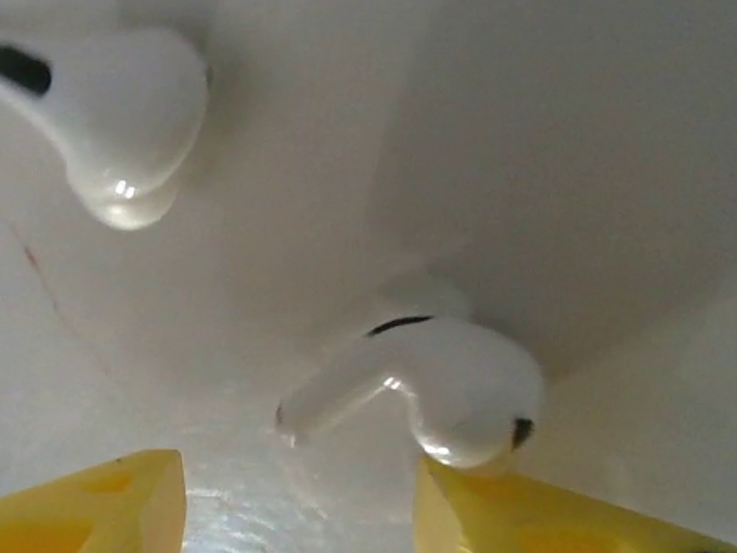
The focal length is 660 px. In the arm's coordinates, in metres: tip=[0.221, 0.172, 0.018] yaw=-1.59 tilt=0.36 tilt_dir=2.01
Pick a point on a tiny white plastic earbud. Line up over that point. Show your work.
Tiny white plastic earbud: pixel (470, 385)
Where the gripper would land: (314, 445)
Error right in the picture ≈ 0.019 m
Error up in the picture ≈ 0.029 m
Picture right, in the arm's axes = (cos(yaw), sin(yaw)) = (cos(-1.59), sin(-1.59)) = (-0.019, -1.000)
Picture up, in the arm's axes = (-sin(yaw), cos(yaw)) = (1.000, -0.019)
Move = error right × picture right + error up × picture up = 0.019 × (-0.019, -1.000) + 0.029 × (1.000, -0.019) = (0.029, -0.020) m
New position = tip + move = (0.221, 0.172) + (0.029, -0.020) = (0.250, 0.152) m
Distance to move = √(0.029² + (-0.020)²) = 0.035 m
Lined up already (within 0.02 m)? 0.035 ≥ 0.02, so no
